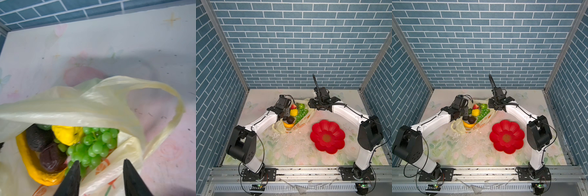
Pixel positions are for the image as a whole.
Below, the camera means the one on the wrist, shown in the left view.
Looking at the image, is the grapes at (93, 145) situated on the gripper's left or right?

The answer is left.

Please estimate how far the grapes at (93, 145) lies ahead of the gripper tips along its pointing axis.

9.0 centimetres forward.

